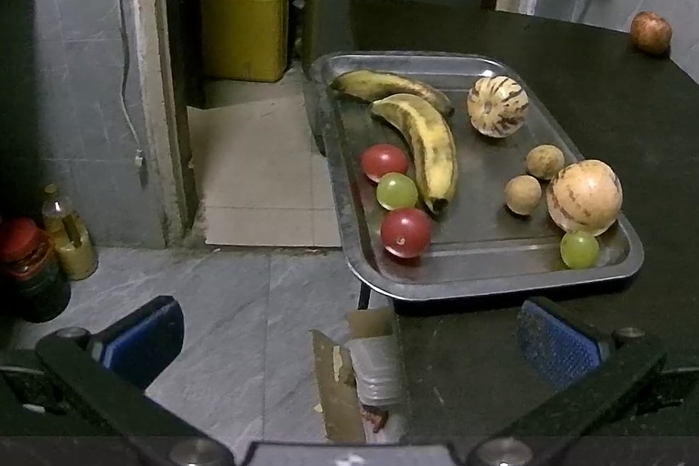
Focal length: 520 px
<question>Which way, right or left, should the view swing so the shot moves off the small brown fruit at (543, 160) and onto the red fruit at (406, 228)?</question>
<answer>left</answer>
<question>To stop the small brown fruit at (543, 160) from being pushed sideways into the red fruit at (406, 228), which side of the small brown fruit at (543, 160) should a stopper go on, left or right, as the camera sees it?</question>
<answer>left</answer>
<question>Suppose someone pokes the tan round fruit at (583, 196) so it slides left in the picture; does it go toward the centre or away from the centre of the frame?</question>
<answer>toward the centre</answer>
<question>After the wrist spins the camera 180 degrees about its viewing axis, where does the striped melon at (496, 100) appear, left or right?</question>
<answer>left</answer>
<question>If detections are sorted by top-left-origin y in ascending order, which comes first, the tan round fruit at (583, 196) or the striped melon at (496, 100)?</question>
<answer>the striped melon</answer>
